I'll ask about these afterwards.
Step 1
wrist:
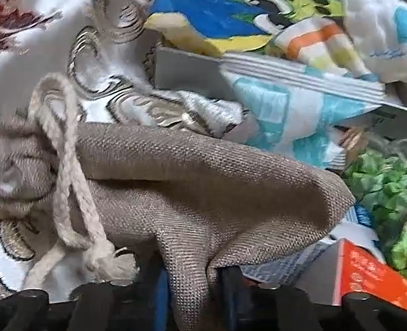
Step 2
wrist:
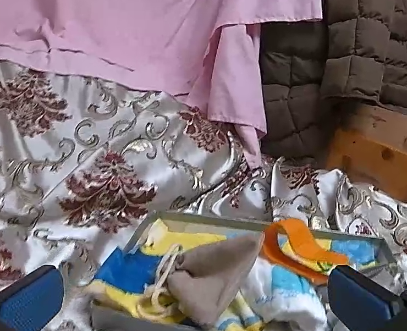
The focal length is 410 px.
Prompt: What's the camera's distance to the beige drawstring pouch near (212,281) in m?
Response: 0.424 m

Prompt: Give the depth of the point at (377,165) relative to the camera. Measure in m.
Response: 0.788 m

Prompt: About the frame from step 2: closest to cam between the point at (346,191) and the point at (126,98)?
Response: The point at (346,191)

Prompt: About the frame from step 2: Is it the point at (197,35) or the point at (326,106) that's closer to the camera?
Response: The point at (326,106)

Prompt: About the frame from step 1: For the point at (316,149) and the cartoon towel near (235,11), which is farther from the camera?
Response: The cartoon towel near (235,11)

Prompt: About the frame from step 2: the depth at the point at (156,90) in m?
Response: 0.899 m

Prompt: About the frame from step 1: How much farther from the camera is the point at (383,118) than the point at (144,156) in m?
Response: 0.136 m

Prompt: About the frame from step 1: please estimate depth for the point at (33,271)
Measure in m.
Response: 0.135 m

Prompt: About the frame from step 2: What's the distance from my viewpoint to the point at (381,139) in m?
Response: 0.810 m

